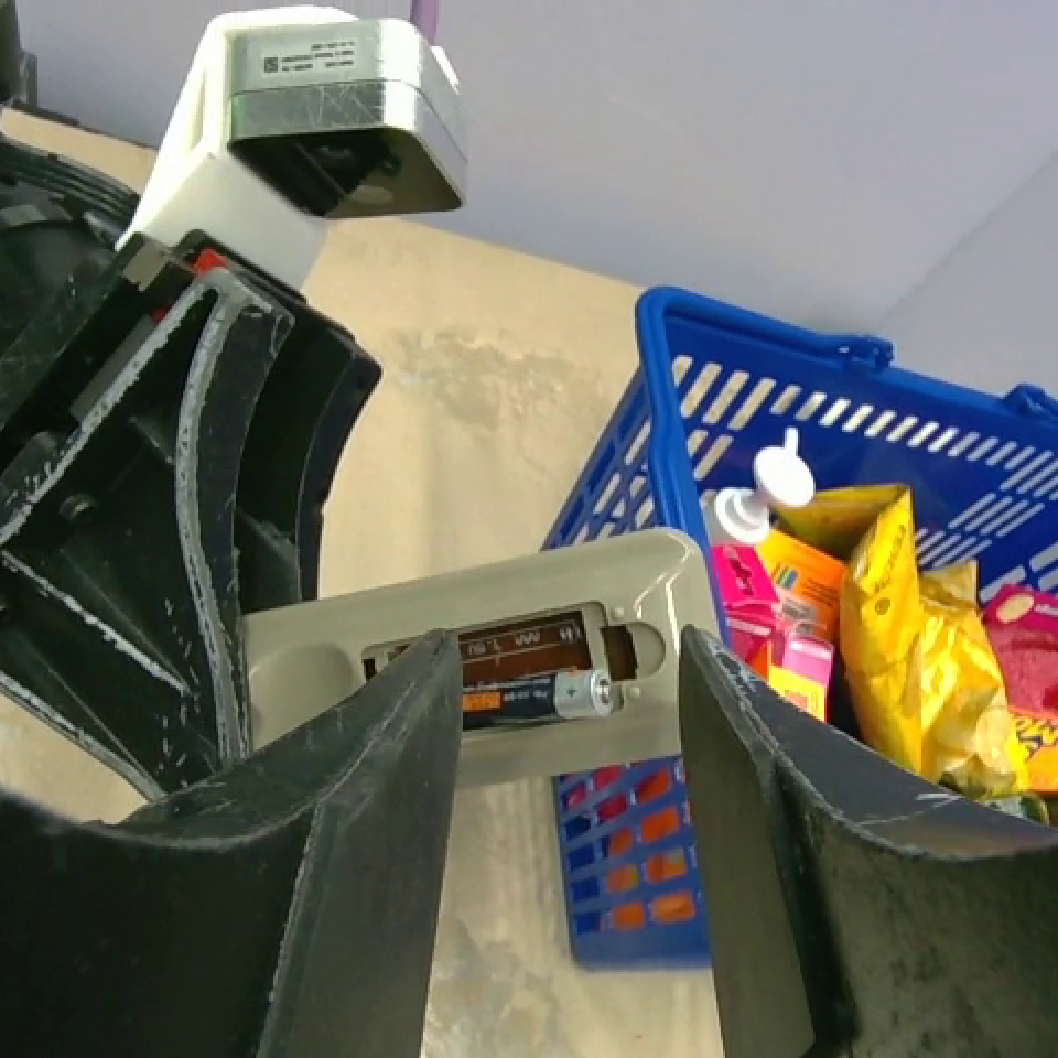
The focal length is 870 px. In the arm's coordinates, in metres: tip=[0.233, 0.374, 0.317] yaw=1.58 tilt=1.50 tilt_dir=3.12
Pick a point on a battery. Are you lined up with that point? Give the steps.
Battery: at (567, 695)
Going straight down, the gripper lands at: (267, 948)
Error right in the picture ≈ 0.014 m
Error up in the picture ≈ 0.005 m
Picture right, in the arm's axes = (cos(yaw), sin(yaw)) = (cos(1.58), sin(1.58)) = (-0.009, 1.000)
Picture up, in the arm's axes = (-sin(yaw), cos(yaw)) = (-1.000, -0.009)
Move = error right × picture right + error up × picture up = 0.014 × (-0.009, 1.000) + 0.005 × (-1.000, -0.009) = (-0.005, 0.014) m
New position = tip + move = (0.233, 0.374) + (-0.005, 0.014) = (0.228, 0.388) m
Length of the move = √((-0.005)² + 0.014²) = 0.015 m
Lined up (within 0.02 m)? 0.015 < 0.02, so yes
